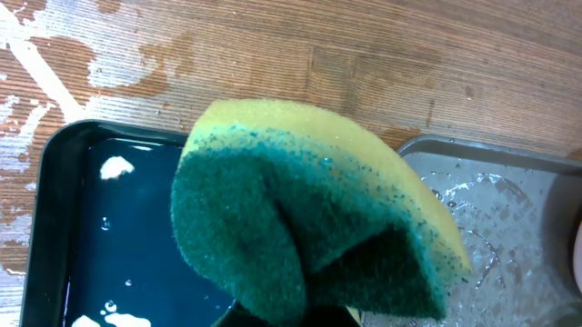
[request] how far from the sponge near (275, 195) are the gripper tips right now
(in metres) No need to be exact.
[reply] 0.04
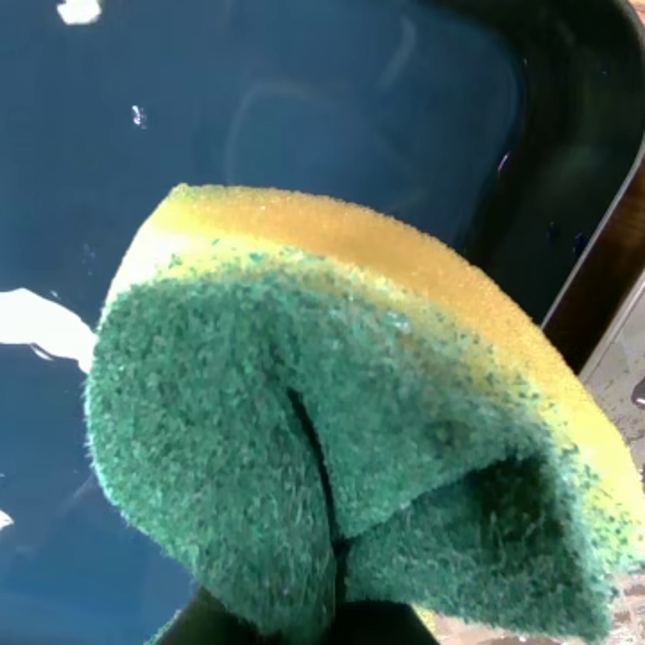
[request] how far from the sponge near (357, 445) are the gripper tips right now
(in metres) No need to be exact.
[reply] 0.04
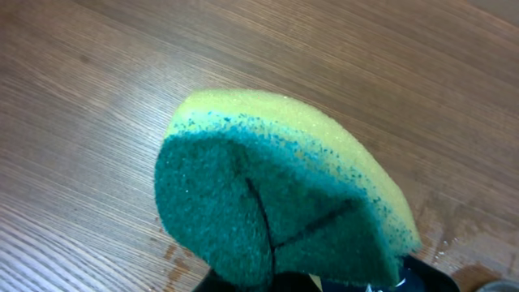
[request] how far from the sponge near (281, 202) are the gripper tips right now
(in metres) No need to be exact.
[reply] 0.04
